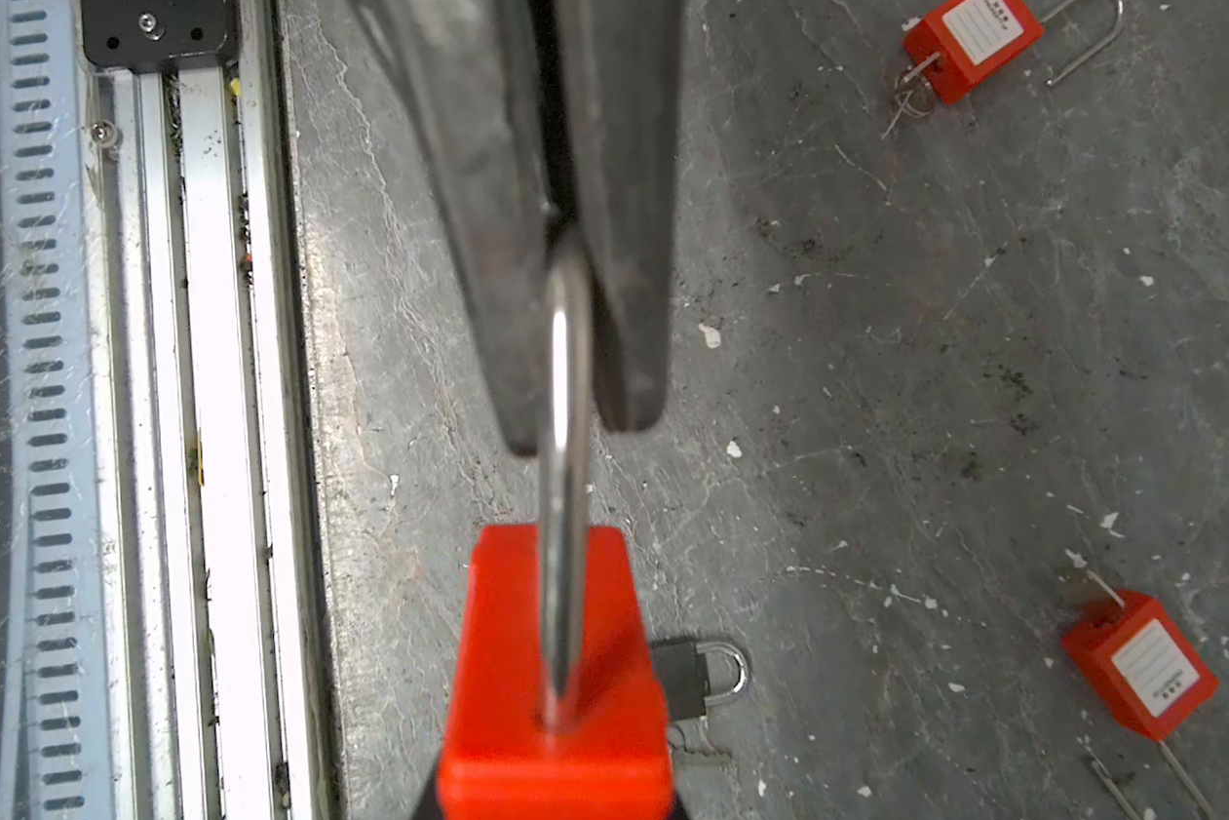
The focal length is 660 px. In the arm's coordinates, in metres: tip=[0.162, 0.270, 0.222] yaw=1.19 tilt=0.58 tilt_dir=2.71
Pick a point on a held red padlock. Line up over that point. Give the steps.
Held red padlock: at (556, 753)
Spot straight below the gripper: (541, 772)
Offset right in the picture ~ 0.000 m
Offset up in the picture ~ 0.017 m
Picture right, in the arm's axes = (cos(yaw), sin(yaw)) = (cos(1.19), sin(1.19)) = (0.372, 0.928)
Picture up, in the arm's axes = (-sin(yaw), cos(yaw)) = (-0.928, 0.372)
Move = offset right * picture right + offset up * picture up = 0.000 * (0.372, 0.928) + 0.017 * (-0.928, 0.372) = (-0.016, 0.006) m
Goal = tip + move = (0.162, 0.270) + (-0.016, 0.006) = (0.146, 0.276) m
Distance to move = sqrt((-0.016)**2 + 0.006**2) = 0.017 m
Lined up to begin with (within 0.02 m)? 0.017 < 0.02, so yes
